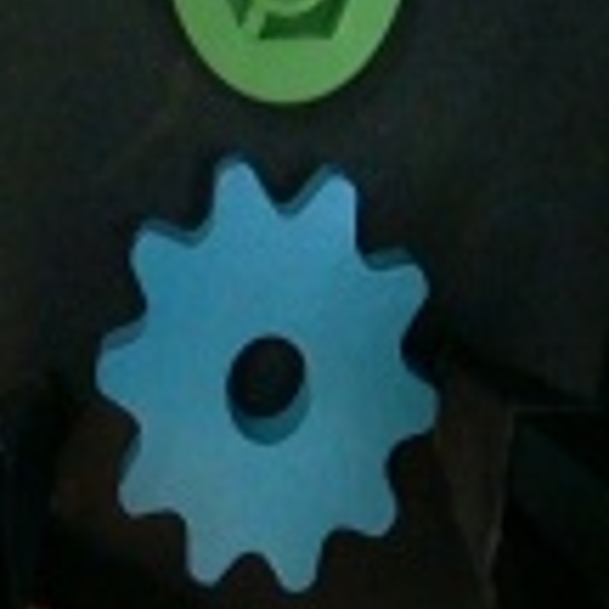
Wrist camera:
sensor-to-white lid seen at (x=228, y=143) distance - Not found
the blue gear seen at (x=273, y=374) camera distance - 13.8 cm
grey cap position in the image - Can't see any grey cap
